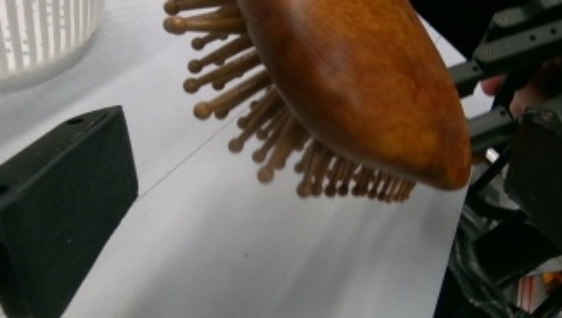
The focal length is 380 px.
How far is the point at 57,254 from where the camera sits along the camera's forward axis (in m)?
0.06

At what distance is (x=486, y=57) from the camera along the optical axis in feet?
0.58

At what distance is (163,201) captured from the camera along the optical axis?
214 millimetres

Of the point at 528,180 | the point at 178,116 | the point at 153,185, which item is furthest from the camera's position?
the point at 178,116

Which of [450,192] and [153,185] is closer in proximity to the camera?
[153,185]

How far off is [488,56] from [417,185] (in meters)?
0.17

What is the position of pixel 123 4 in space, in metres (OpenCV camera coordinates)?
(-0.111, -0.110, 0.266)

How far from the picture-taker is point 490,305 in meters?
0.30

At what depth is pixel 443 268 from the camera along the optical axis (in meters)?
0.29

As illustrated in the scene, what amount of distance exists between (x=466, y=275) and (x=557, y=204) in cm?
26.6

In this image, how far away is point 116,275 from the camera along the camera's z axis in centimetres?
18.6

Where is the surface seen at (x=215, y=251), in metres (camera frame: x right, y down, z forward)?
(-0.037, 0.052, 0.215)

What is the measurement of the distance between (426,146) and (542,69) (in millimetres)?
152

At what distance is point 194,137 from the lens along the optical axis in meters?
0.24

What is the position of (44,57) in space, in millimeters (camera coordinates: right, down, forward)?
(-127, -54, 204)

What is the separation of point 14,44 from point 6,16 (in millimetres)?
14

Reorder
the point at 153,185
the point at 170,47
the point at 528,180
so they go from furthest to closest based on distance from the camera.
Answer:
the point at 170,47 > the point at 153,185 > the point at 528,180

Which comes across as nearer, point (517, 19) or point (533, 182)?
point (533, 182)

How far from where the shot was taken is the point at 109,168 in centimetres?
7.9

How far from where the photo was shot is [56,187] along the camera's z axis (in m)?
0.06

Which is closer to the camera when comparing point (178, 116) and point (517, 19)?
point (517, 19)

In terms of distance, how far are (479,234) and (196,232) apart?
0.26 meters
